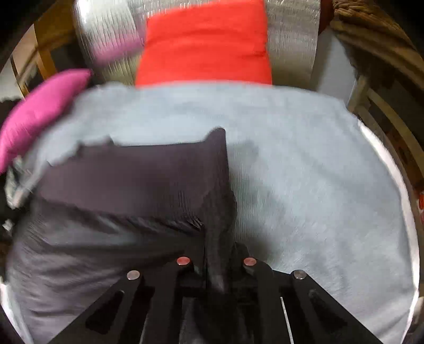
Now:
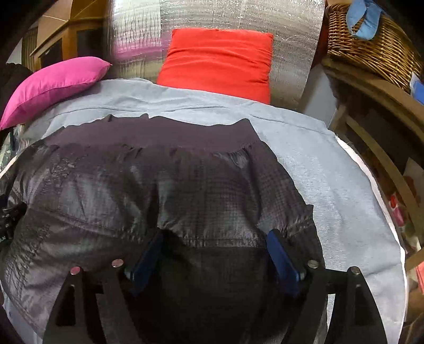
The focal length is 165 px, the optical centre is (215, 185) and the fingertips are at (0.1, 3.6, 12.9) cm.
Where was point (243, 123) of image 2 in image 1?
[213, 138]
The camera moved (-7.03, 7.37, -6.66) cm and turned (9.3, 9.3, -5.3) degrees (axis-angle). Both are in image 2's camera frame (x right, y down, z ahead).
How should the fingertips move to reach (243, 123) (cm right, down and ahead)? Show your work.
Match in image 1: (213, 138)
Lens distortion: small
Without the rotation = (213, 138) rotated by (-9.3, -9.3, 5.3) degrees = (189, 164)
Disparity in x = 189 - 243 = -54 px
Pixels from centre = 189 - 215 = -26 px
Depth = (focal length * move right - pixels from centre * move ahead) / disparity = (165 * (-7.03) - (-26) * (-6.66)) / (-54) = (-1159.95 - 173.16) / (-54) = -1333.11 / (-54) = 24.7 cm
Right of the camera: about 4.5 cm
Down from the camera: about -9.8 cm
From the fingertips = (right, down, depth) - fingertips = (4.5, -9.8, 24.7) - (0.1, 3.6, 12.9) = (4.4, -13.4, 11.8) cm
Between the fingers? no
